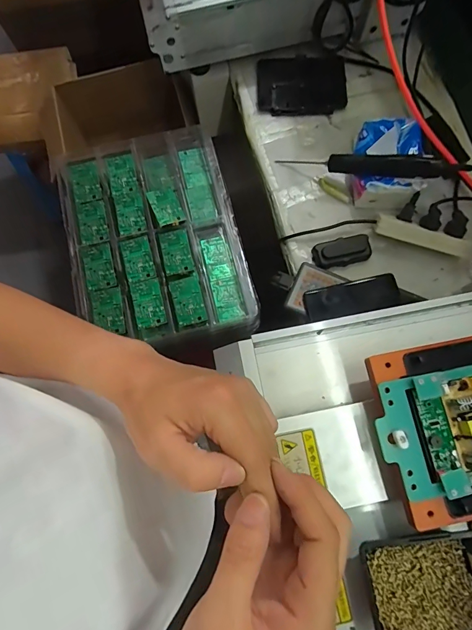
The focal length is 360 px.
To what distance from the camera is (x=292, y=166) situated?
73.3 cm

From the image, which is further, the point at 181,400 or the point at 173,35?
the point at 173,35

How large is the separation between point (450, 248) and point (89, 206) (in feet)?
2.441

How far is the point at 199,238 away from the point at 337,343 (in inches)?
17.17

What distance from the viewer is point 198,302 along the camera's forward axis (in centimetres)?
75.3

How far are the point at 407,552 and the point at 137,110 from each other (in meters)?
1.237

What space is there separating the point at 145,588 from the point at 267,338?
32.2cm

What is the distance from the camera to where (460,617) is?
1.339 ft

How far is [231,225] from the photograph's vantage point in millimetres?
812

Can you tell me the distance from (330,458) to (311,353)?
0.457ft

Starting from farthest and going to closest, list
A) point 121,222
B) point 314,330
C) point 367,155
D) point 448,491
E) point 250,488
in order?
1. point 121,222
2. point 367,155
3. point 314,330
4. point 448,491
5. point 250,488

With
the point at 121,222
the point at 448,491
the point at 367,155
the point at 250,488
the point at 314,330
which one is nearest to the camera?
the point at 250,488

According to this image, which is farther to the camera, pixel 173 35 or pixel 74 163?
pixel 74 163

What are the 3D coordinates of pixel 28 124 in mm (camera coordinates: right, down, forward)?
(-647, -593, 1129)

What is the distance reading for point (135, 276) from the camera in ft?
2.503

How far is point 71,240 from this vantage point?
0.796 meters

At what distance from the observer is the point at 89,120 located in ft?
3.647

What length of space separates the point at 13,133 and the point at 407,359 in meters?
1.319

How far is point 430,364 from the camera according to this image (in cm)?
44.1

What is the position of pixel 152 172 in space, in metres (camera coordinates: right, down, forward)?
(-0.200, -0.339, 0.866)

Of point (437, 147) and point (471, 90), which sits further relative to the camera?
point (471, 90)

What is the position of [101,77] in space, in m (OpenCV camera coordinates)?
(-0.355, -0.628, 0.960)

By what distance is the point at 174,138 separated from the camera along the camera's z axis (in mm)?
864
